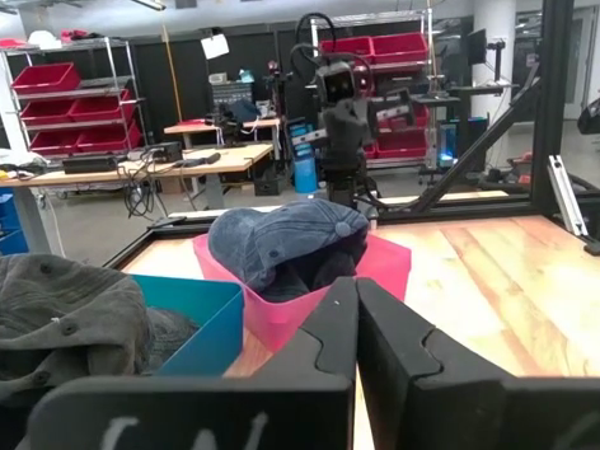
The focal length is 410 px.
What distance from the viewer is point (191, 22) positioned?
16.019 feet

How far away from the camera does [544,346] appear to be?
384 millimetres

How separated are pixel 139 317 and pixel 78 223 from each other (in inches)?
162.62

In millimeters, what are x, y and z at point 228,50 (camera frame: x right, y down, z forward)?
(-847, -2084, 4942)

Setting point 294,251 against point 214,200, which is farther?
point 214,200

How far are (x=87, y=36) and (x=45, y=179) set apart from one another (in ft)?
11.078

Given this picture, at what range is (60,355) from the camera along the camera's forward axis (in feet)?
0.880

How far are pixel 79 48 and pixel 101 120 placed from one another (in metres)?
0.856

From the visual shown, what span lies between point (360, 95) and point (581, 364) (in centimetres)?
42.6

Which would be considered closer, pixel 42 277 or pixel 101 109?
pixel 42 277

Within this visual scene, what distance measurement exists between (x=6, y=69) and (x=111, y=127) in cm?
132.3

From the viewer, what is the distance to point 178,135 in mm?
4850

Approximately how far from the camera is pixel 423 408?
0.056 meters

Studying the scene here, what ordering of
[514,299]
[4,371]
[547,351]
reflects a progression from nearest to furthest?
[4,371], [547,351], [514,299]

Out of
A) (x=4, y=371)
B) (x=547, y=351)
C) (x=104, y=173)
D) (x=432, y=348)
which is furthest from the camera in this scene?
(x=104, y=173)

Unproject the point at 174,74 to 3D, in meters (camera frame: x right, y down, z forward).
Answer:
(-1.482, -1.794, 4.963)

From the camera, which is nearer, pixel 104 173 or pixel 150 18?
pixel 104 173

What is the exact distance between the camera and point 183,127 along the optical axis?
4.709 m

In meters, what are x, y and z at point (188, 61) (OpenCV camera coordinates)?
(-1.313, -1.941, 4.944)

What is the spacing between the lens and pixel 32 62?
15.841 feet

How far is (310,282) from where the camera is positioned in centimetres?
45.1

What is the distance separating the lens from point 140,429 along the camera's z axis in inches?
1.39

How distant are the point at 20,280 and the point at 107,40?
5320 millimetres
